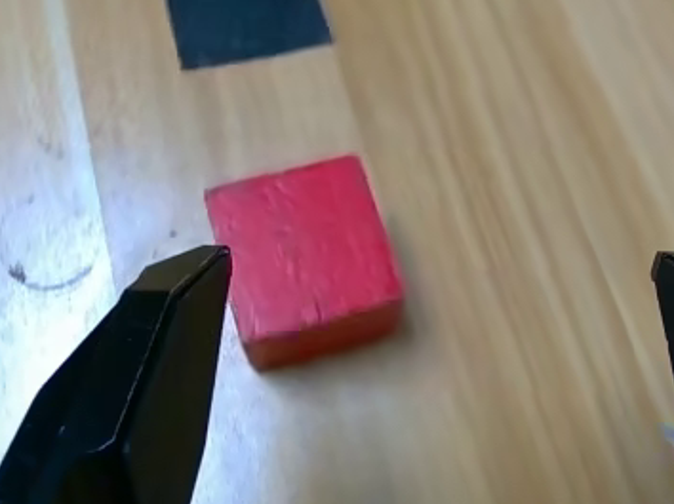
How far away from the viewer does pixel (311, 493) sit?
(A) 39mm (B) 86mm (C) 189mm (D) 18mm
(C) 189mm

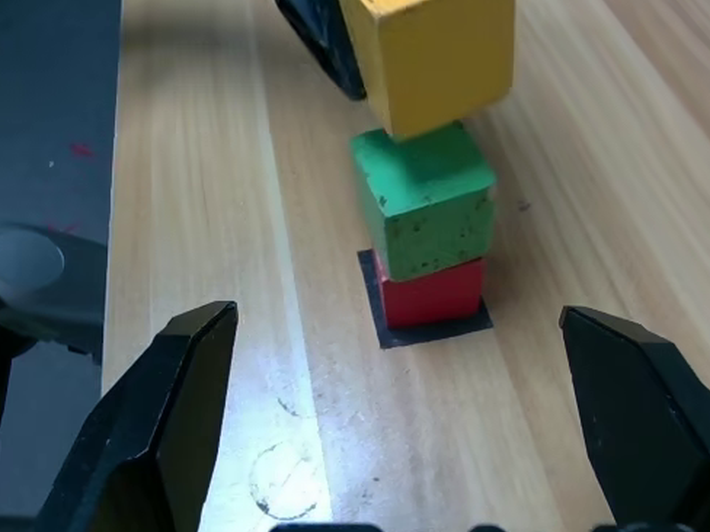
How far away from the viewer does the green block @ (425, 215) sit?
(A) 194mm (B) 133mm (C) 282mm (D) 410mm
(A) 194mm

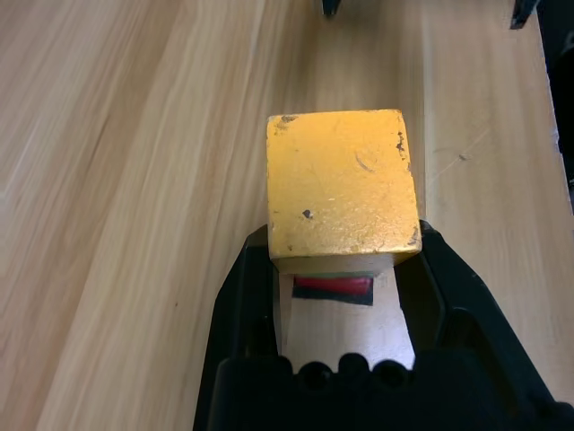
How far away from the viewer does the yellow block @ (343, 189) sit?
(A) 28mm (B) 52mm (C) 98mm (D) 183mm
(C) 98mm

